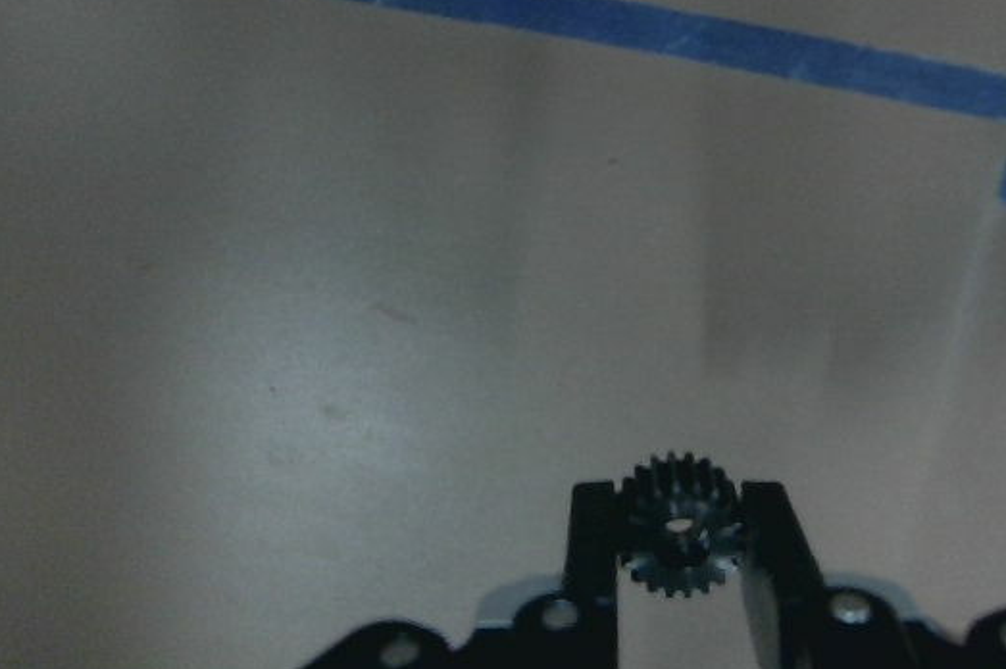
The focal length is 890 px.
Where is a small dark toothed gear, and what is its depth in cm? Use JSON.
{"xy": [681, 514], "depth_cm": 15.2}
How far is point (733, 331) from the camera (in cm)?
20.1
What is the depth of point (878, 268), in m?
0.197
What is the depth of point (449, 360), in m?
0.205
